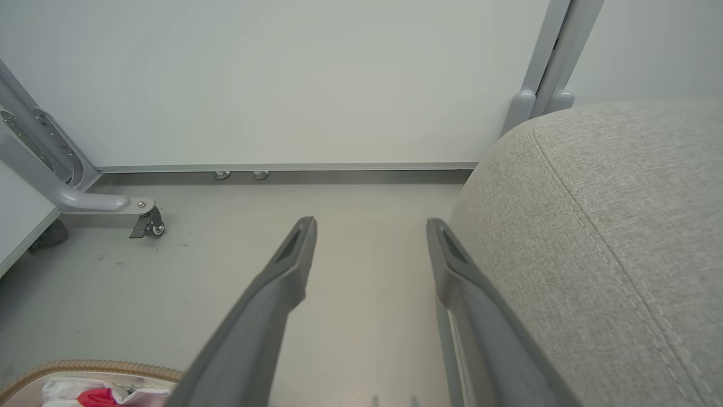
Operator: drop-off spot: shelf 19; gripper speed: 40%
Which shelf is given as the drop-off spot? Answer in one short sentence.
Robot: The drop-off spot is shelf 19.
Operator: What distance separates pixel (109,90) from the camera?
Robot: 0.514 m
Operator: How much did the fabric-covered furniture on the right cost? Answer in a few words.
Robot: Can't tell from the photo.
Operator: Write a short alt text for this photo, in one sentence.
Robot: A gripper's two fingers reach out over a floor, with a fabric-covered piece of furniture to the right and white panels behind.
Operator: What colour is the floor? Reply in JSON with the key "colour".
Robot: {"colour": "grey"}
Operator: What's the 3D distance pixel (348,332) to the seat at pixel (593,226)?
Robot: 0.377 m
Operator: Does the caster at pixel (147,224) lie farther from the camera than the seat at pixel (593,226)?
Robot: yes
